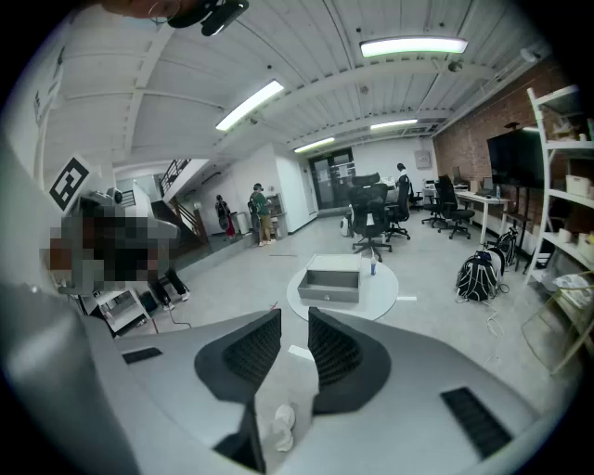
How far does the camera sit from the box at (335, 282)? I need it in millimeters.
594 millimeters
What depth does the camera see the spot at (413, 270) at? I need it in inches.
55.4 inches
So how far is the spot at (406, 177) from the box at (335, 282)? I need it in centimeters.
263.4 centimeters
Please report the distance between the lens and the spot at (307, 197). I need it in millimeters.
5182 millimeters
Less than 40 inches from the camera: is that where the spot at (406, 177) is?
Nope
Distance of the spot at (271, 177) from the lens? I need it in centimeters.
370.6 centimeters
